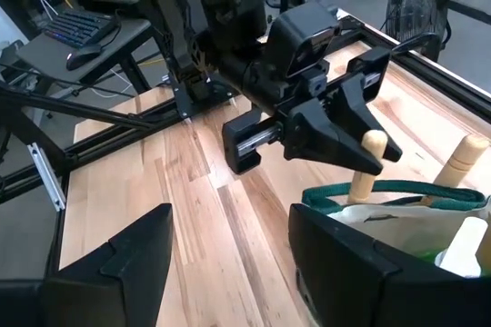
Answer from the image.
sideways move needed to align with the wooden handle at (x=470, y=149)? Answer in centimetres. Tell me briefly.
Approximately 20.0 cm to the right.
